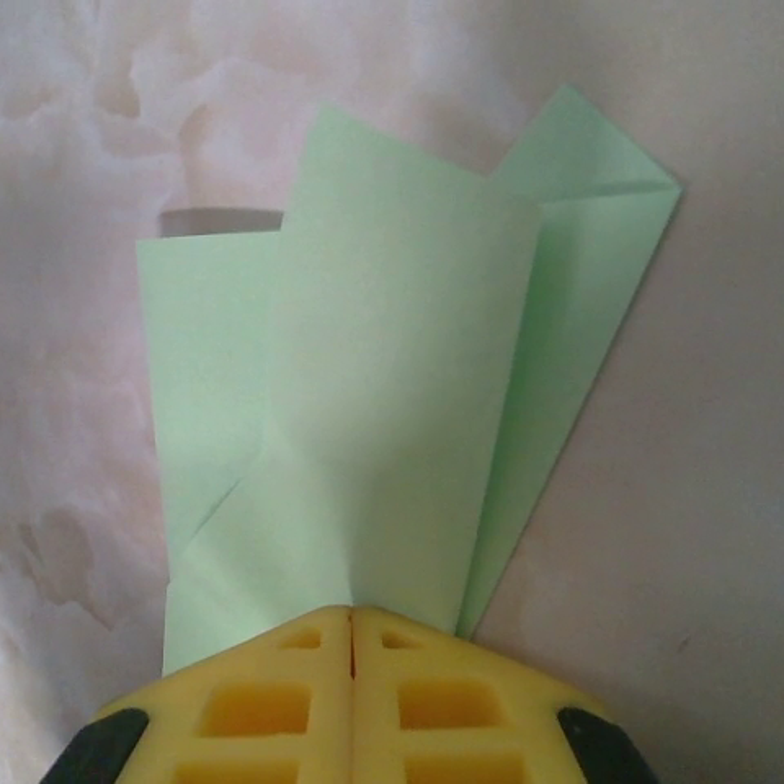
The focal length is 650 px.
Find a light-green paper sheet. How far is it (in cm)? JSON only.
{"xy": [363, 428], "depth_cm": 8.4}
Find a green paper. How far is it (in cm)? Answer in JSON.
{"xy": [405, 253], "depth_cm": 7.7}
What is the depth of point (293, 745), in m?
0.058
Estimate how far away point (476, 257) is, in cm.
7.1
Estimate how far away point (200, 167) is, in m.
0.099
